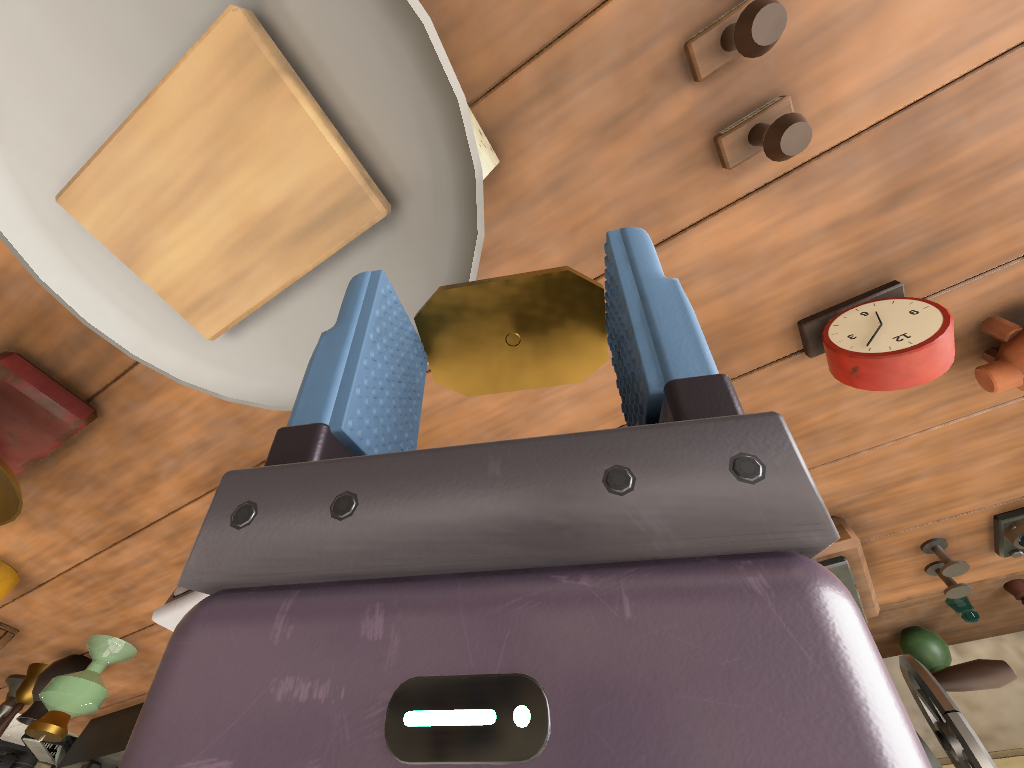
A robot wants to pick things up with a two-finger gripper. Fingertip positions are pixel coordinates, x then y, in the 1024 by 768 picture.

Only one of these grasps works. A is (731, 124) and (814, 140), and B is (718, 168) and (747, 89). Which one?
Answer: A

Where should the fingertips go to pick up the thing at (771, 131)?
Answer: [[757, 173], [787, 94]]

